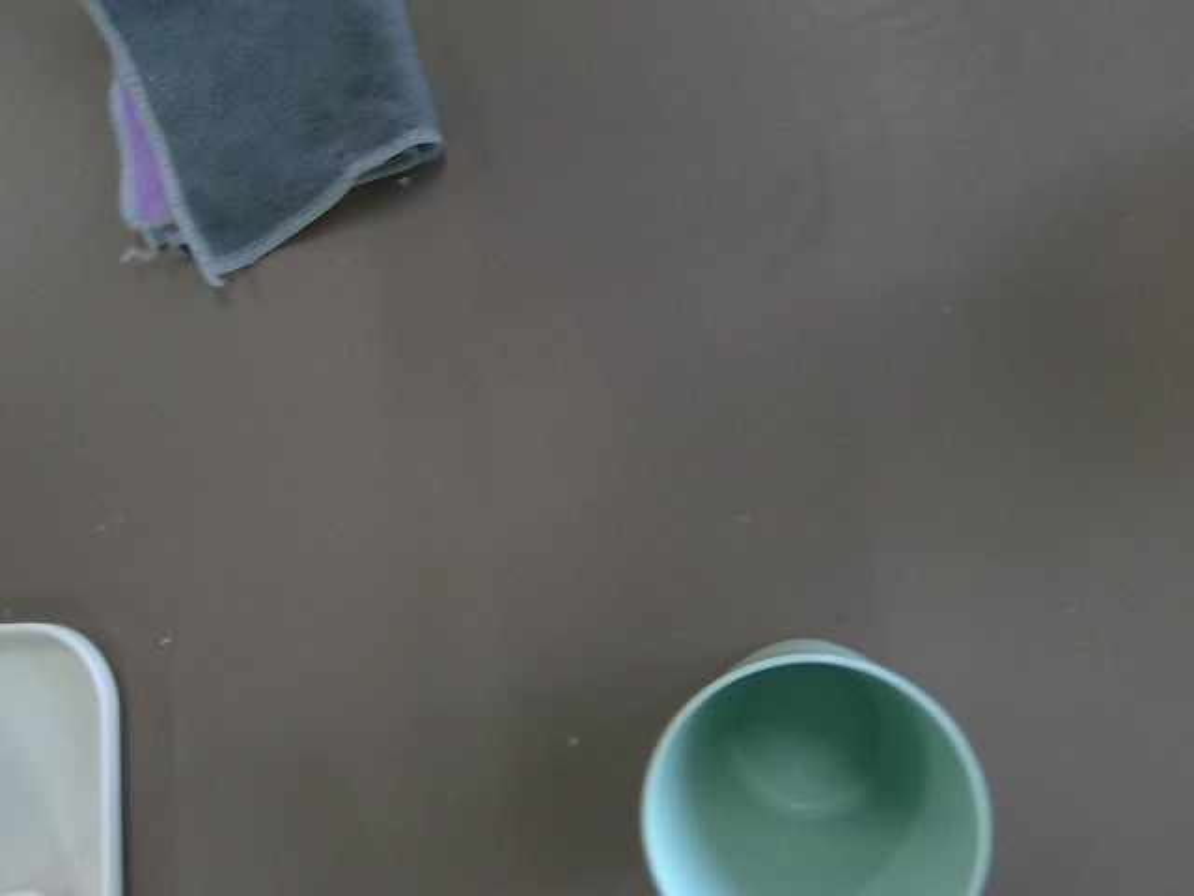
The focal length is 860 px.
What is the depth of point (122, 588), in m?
0.336
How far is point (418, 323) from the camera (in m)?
0.314
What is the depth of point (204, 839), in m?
0.323
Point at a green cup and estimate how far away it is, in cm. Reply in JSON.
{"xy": [810, 775], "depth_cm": 27.5}
